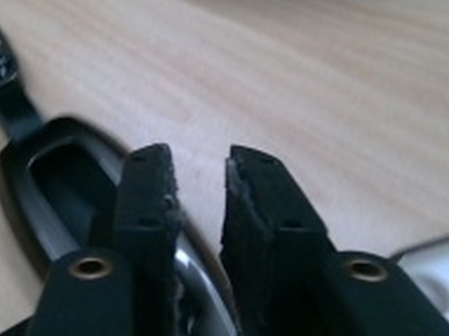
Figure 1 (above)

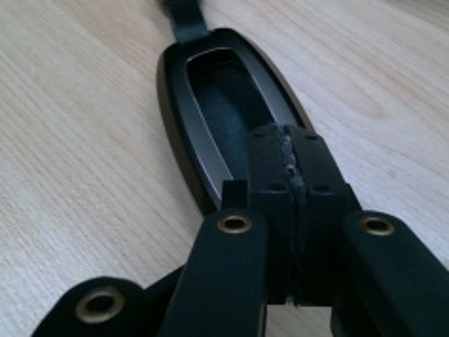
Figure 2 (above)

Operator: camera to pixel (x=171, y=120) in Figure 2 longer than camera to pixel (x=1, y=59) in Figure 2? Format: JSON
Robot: {"result": false}
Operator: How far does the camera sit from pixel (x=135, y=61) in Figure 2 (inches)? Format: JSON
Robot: {"result_in": 6}
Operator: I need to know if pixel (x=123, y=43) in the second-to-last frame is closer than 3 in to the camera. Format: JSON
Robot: {"result": false}
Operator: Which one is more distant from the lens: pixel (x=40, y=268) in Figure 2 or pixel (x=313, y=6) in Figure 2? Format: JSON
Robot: {"result": "pixel (x=313, y=6) in Figure 2"}
